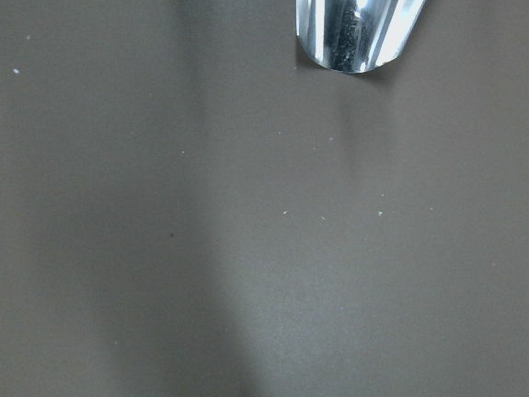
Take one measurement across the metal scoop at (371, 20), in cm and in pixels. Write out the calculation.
Actual size ≈ 8.0 cm
Endpoints: (295, 20), (417, 20)
Apparent size = 417 - 295 = 122 px
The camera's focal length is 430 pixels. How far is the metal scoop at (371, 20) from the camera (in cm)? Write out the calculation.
Depth = focal length × actual size / apparent size = 430 × 8.0 / 122 = 28.2 cm
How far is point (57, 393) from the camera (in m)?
0.30
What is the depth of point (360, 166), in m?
0.30
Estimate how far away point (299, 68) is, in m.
0.29
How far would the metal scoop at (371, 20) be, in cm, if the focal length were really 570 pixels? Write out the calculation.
Depth = focal length × actual size / apparent size = 570 × 8.0 / 122 = 37.4 cm
